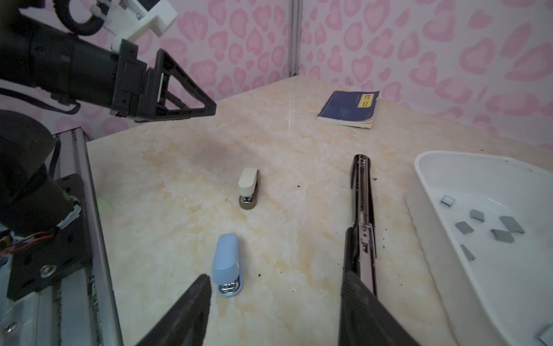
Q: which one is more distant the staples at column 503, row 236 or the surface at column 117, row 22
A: the staples at column 503, row 236
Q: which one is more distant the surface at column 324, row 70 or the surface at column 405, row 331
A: the surface at column 324, row 70
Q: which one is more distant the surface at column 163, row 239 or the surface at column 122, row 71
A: the surface at column 163, row 239
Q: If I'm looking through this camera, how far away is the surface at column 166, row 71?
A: approx. 19.5 cm
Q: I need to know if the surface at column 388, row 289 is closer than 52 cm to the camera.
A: yes
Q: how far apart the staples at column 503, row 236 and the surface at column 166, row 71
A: approx. 43.7 cm
